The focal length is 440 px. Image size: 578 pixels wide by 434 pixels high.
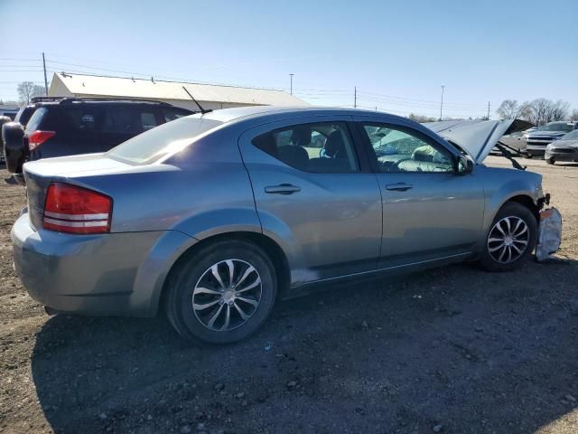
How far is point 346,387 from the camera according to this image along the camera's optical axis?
105 inches

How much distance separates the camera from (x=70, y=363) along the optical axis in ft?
9.35

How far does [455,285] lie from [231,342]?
2348 millimetres

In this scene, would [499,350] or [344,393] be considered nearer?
[344,393]

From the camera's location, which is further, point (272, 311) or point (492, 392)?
point (272, 311)

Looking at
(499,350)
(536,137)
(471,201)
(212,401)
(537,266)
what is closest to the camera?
(212,401)

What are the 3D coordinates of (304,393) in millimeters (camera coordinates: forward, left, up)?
(2600, -94, -1049)

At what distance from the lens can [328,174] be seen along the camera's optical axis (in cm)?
334

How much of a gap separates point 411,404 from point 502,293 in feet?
6.77

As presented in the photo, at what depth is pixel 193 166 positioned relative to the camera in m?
2.88

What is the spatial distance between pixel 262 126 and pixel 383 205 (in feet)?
3.78

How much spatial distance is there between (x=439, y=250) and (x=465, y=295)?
490mm

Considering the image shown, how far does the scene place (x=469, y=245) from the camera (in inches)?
166

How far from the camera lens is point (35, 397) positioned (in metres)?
2.52

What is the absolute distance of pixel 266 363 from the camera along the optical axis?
115 inches

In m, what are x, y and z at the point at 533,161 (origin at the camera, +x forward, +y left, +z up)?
(20.31, -11.34, 2.58)

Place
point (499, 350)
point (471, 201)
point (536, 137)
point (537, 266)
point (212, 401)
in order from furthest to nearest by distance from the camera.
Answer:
point (536, 137) > point (537, 266) > point (471, 201) > point (499, 350) > point (212, 401)

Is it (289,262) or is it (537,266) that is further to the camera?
(537,266)

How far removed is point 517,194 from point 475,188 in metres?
0.66

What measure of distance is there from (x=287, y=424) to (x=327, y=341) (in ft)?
3.03

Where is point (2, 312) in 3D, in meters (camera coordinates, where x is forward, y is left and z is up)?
(3.52, 2.31, -0.77)

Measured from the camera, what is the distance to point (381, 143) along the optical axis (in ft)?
12.3

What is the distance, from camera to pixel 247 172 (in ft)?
9.87
